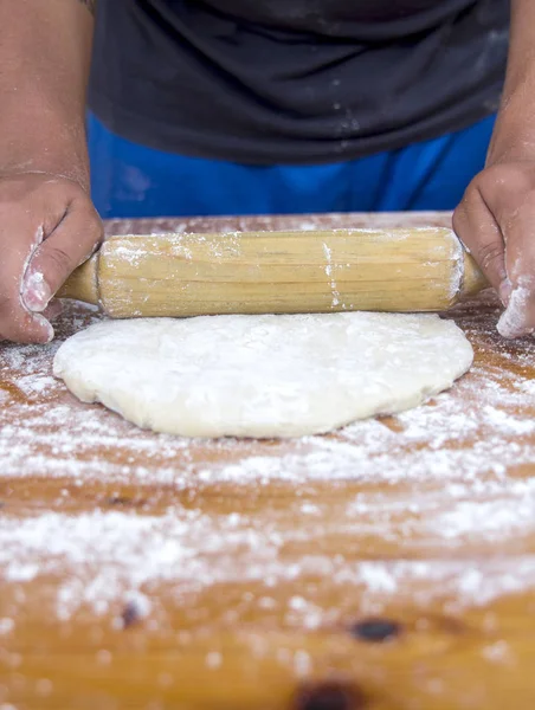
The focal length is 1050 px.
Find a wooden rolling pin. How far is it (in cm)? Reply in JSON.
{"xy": [276, 273], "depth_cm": 68.8}
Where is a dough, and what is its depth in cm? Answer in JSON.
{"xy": [260, 369], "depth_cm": 62.7}
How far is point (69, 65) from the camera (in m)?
0.822
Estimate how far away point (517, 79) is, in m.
0.764
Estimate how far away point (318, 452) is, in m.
0.591
